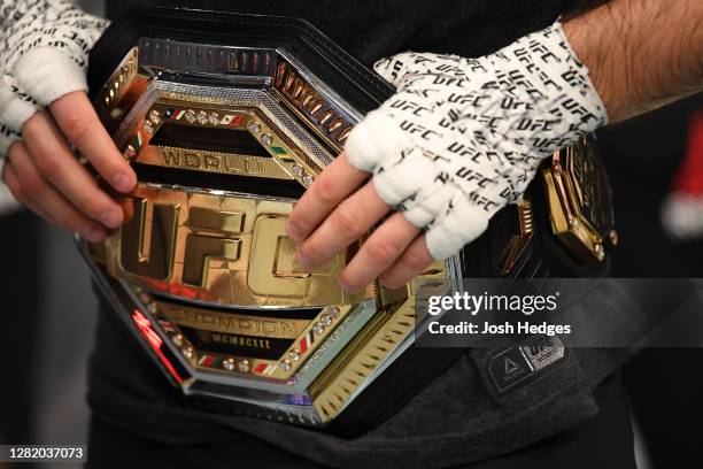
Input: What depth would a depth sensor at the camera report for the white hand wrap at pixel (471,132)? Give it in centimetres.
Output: 80.2 centimetres.
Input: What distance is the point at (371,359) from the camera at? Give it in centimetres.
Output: 88.8 centimetres.
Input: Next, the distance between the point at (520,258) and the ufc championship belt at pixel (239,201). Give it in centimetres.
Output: 19.8 centimetres.
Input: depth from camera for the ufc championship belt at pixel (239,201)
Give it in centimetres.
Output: 86.0 centimetres.
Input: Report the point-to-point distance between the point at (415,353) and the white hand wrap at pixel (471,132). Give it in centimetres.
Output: 16.7 centimetres.
